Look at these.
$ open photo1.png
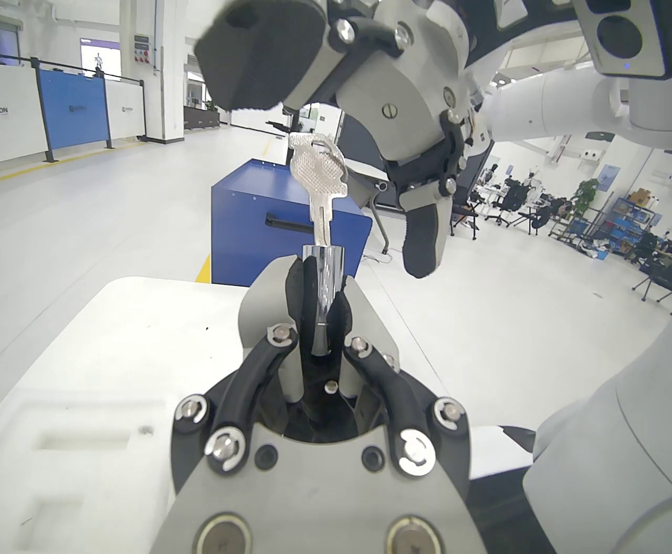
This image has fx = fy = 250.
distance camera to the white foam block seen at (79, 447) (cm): 25.4
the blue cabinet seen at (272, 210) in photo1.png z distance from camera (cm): 62.3
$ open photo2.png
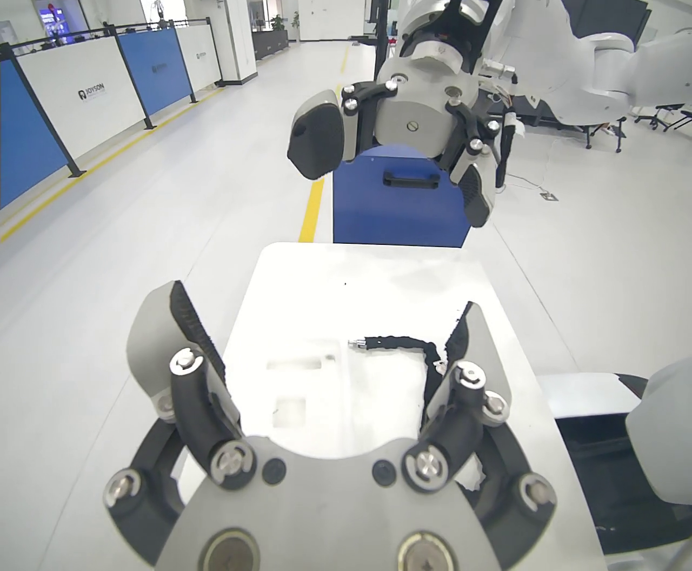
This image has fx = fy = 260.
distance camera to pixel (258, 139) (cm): 296.7
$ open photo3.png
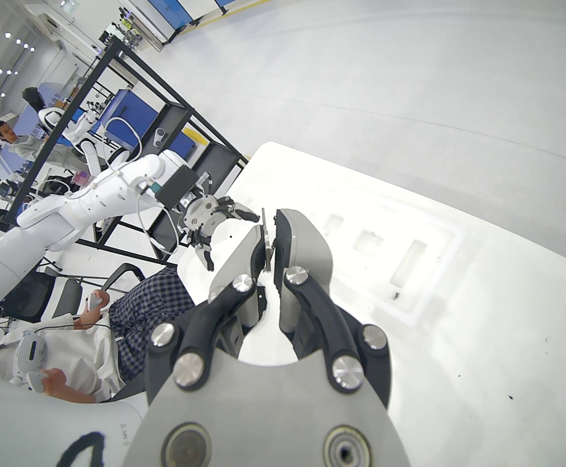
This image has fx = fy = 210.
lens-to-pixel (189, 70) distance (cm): 370.5
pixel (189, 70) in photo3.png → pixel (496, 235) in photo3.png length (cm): 486.6
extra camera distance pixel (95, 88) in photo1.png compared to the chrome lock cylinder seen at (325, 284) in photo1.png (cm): 334.1
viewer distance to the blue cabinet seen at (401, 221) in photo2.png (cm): 75.1
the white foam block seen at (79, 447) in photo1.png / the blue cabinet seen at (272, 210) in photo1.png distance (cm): 53.7
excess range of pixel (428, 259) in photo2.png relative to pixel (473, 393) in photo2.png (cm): 62.6
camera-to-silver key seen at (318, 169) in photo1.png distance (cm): 11.6
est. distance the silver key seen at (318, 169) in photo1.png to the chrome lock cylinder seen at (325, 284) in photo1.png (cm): 5.3
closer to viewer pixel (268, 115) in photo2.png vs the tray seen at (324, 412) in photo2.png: tray seen at (324, 412) in photo2.png
